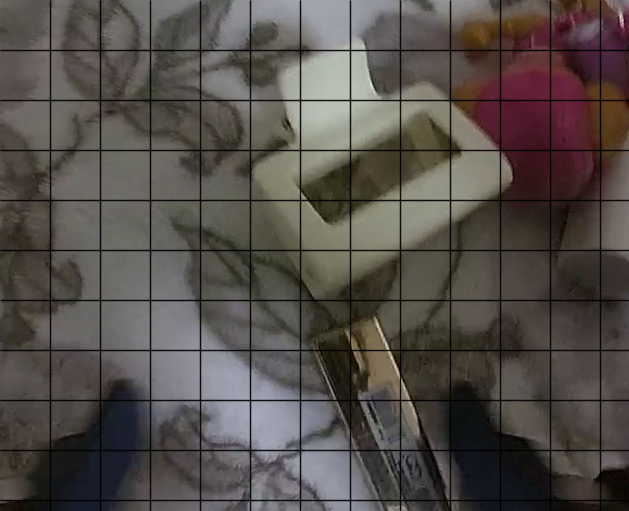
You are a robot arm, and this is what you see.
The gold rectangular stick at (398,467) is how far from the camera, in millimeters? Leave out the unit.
105
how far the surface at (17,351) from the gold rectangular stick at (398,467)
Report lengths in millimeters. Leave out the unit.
102
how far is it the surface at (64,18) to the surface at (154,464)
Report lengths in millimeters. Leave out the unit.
136
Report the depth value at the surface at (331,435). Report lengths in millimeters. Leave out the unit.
124
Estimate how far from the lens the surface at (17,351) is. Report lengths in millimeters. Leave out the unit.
120
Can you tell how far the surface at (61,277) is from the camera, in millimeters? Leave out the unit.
125
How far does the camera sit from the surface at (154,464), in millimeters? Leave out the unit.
119
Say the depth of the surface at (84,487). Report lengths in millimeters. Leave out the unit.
78
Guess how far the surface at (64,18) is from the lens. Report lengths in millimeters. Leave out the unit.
138
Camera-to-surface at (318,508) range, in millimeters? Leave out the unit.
120
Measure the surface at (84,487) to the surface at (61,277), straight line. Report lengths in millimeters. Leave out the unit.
65
